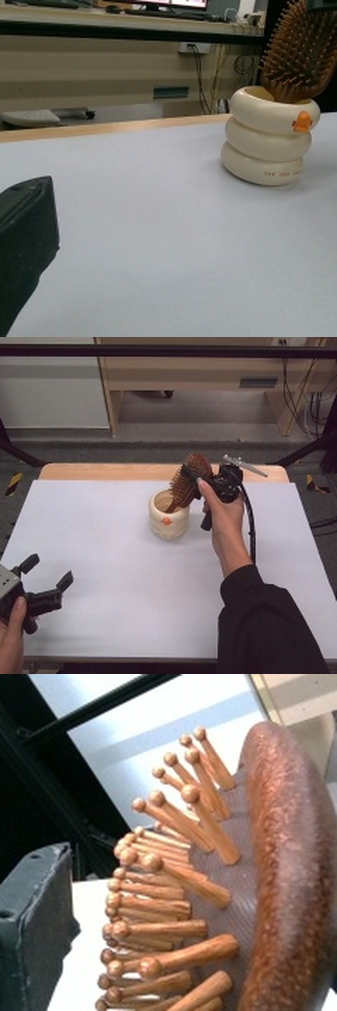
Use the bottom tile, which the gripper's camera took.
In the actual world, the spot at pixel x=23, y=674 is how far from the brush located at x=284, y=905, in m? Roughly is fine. 1.4 meters.
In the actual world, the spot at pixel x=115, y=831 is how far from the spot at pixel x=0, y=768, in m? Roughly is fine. 0.5 meters.
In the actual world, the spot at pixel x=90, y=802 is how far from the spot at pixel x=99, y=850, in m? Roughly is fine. 0.2 meters.
